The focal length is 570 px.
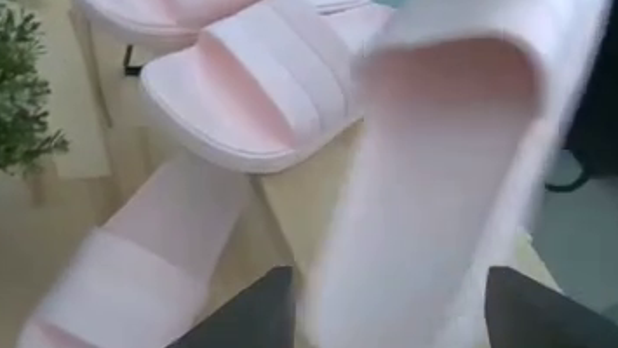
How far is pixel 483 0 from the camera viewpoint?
0.768ft

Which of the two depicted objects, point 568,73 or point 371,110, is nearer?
point 568,73

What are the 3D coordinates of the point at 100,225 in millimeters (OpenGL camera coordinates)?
(-166, -41, -463)

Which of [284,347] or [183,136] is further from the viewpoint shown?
[183,136]

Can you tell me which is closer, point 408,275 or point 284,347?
point 284,347

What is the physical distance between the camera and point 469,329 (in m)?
0.206

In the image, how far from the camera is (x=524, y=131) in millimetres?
226

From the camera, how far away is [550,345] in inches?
3.10

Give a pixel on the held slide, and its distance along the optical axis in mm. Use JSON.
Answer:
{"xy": [463, 133], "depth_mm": 241}

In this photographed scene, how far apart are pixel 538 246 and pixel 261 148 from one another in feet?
6.065

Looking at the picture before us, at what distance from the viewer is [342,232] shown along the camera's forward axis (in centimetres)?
25.9

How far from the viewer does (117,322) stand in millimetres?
371

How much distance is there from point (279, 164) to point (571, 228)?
6.620ft

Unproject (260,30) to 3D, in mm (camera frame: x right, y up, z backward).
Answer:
(-30, 90, -360)

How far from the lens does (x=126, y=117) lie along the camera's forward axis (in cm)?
53.8

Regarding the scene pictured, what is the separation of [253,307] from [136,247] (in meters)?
0.325

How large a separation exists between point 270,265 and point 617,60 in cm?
220.9

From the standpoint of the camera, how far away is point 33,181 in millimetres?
465
